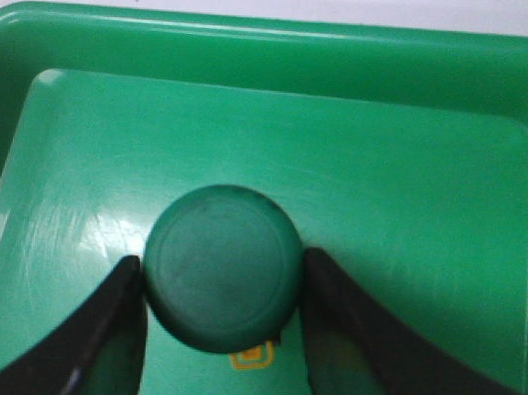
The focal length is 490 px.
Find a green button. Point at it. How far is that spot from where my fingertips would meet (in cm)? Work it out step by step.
Where the fingertips would meet: pixel (230, 290), depth ≈ 11.7 cm
Green button: pixel (223, 256), depth ≈ 11.4 cm
Ahead = object depth − fingertip depth = 11.4 − 11.7 = -0.3 cm
Right of the fingertips ≈ -0.2 cm
Down from the fingertips ≈ -0.9 cm
Straight-line distance = √(ahead² + right² + down²) = √((-0.3)² + (-0.2)² + (-0.9)²) = 1.0 cm
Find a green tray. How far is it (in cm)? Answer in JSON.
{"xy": [391, 138], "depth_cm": 19.9}
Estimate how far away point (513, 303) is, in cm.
17.6
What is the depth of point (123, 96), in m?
0.224
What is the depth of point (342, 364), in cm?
8.2
